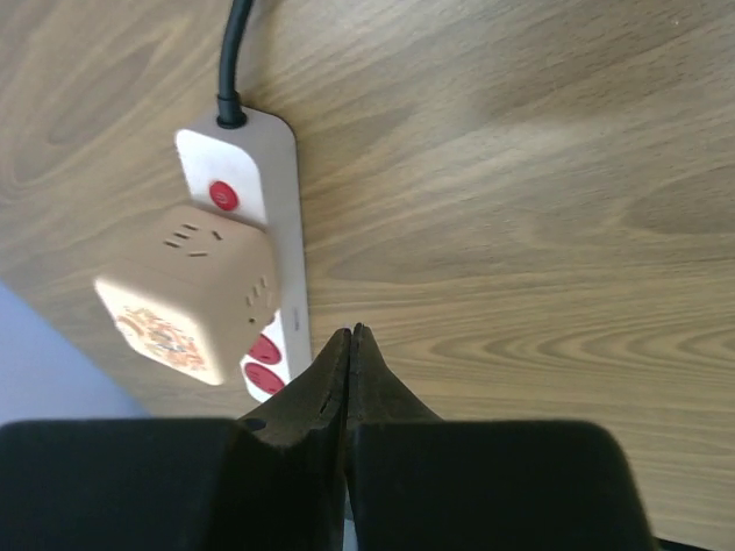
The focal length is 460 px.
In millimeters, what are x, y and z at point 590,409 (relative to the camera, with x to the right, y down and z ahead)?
(119, 72, 243)

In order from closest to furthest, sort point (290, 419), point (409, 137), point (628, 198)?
point (290, 419) < point (628, 198) < point (409, 137)

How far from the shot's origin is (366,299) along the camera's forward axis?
266 mm

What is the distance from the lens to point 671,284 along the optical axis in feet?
0.57

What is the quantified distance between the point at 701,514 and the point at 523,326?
0.551ft

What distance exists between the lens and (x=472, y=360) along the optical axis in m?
0.26

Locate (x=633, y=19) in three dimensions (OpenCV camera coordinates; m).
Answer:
(0.073, -0.070, 0.125)

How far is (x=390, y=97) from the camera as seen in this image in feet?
0.57

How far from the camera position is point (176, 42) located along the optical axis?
0.664 feet

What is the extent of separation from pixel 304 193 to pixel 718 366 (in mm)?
199

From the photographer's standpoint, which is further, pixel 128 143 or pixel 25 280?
pixel 25 280

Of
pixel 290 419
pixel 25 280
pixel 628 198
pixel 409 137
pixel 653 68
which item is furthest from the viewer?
pixel 25 280

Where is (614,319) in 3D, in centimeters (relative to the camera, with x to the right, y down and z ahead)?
(10.6, 1.9, 19.6)

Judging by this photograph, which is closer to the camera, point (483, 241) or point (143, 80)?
point (483, 241)

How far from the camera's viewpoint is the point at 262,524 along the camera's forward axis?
0.04 m

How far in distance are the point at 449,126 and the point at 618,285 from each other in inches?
3.67

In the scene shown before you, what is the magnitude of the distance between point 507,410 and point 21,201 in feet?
1.41

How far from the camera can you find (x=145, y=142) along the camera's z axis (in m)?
0.26

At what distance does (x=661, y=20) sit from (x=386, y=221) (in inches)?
4.98

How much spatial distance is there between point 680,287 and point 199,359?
0.643ft

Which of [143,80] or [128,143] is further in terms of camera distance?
[128,143]

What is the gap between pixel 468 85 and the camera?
157mm

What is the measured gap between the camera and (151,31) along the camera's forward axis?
205mm
